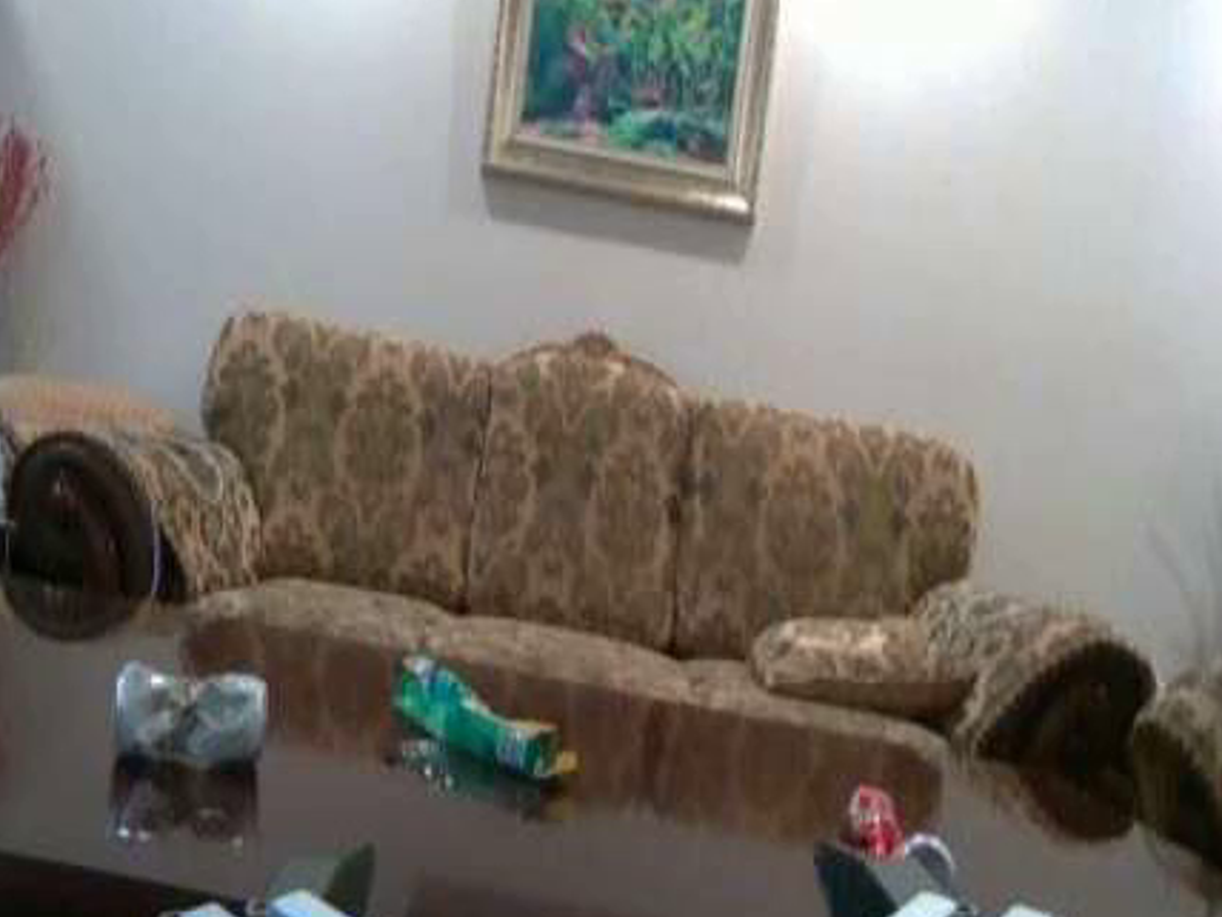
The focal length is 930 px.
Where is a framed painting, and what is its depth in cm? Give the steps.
Location: (635, 41)
Opposite edges: (498, 27), (773, 60)
Apparent span = sqrt((773 - 498)^2 + (60 - 27)^2) = 277 px
Actual span ≈ 79.5 cm
Distance = focal length * actual span / apparent span = 930 * 79.5 / 277 = 266.9 cm
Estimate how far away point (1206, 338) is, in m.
2.674
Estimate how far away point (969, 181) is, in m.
2.675
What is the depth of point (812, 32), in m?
2.668
